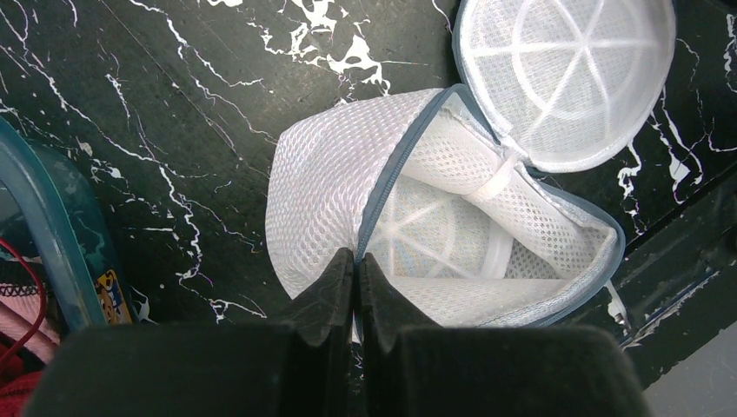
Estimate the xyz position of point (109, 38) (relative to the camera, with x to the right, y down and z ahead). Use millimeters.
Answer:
(-151, -104, 223)

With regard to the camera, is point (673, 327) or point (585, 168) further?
point (673, 327)

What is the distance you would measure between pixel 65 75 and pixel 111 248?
4.27 inches

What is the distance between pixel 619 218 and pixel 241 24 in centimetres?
30.4

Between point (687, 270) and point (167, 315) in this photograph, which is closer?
point (167, 315)

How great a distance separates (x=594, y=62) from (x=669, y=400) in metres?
0.310

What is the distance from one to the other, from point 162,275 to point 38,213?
0.350ft

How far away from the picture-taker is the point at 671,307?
1.022 feet

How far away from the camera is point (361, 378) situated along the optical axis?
292 mm

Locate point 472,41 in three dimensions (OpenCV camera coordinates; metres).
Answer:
(0.069, -0.106, 0.232)

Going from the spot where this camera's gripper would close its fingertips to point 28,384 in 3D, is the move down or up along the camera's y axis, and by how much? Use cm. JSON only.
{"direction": "down", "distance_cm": 5.0}

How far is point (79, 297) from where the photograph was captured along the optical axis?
0.563ft

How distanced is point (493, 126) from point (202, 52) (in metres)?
0.187

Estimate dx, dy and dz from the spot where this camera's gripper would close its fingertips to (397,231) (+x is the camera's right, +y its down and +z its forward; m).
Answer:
(0.026, -0.005, 0.104)

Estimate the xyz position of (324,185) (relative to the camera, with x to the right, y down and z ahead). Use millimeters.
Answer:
(-16, -11, 157)

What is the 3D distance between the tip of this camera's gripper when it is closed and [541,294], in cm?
9.8

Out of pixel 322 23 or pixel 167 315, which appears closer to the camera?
pixel 322 23

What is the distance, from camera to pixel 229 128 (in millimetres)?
242

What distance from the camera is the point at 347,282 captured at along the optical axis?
0.353 feet

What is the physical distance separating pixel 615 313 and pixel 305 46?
0.318 meters

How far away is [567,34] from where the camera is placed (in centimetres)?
23.3

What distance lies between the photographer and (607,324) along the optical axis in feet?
1.016

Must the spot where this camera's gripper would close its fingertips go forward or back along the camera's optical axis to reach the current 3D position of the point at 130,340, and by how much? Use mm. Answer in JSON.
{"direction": "back", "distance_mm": 117}

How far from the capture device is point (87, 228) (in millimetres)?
219

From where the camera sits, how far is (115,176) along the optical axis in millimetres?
241

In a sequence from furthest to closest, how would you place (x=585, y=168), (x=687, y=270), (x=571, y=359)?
1. (x=687, y=270)
2. (x=585, y=168)
3. (x=571, y=359)

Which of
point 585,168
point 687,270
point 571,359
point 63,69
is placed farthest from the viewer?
point 687,270
